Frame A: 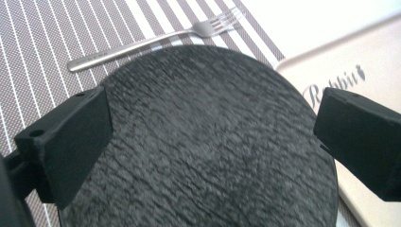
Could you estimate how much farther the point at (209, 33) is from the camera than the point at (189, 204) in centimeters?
8.3
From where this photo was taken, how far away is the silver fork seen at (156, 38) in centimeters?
22.1
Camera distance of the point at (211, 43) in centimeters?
22.9
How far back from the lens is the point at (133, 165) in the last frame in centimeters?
15.4
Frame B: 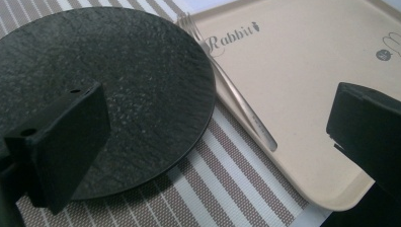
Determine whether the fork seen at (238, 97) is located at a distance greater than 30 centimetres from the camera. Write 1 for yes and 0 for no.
0
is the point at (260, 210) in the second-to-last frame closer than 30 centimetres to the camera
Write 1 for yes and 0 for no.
1
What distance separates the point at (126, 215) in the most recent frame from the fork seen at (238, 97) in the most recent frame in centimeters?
14.7
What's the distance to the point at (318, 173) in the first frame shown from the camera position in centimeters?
16.4
